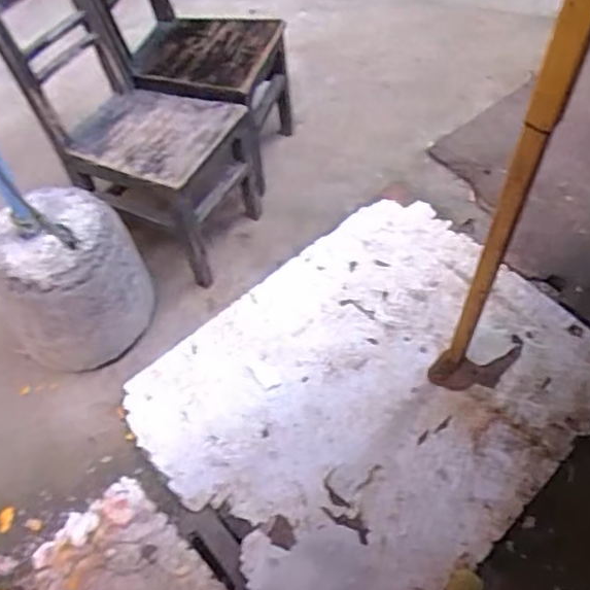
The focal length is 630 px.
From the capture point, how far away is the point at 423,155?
1819 mm

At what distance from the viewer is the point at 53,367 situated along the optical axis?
1452 millimetres

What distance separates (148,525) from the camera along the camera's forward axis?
125.7cm

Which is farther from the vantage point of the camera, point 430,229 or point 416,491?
point 430,229

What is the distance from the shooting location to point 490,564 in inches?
46.88

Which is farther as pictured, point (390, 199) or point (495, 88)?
point (495, 88)

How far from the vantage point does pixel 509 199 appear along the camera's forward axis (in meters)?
0.940

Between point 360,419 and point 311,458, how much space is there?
0.135 meters

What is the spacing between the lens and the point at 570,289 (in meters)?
1.522

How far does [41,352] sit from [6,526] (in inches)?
14.31

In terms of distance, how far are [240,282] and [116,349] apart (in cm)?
34.3

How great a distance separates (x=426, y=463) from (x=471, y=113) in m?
1.180

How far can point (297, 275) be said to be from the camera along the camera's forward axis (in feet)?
5.239

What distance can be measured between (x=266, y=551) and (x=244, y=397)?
325mm

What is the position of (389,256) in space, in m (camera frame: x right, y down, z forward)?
(0.242, -0.098, 1.611)

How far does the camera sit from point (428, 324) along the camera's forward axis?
4.890ft

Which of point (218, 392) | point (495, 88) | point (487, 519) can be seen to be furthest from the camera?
point (495, 88)

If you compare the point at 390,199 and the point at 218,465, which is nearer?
the point at 218,465

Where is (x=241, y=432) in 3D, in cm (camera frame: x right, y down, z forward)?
(-11.4, 29.4, 135.9)

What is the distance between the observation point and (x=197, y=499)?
1.287 metres

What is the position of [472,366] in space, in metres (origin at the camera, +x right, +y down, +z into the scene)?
(0.399, 0.160, 1.424)

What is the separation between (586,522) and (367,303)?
0.645 meters

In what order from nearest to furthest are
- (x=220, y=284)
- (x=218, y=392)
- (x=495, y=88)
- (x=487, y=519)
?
(x=487, y=519) < (x=218, y=392) < (x=220, y=284) < (x=495, y=88)
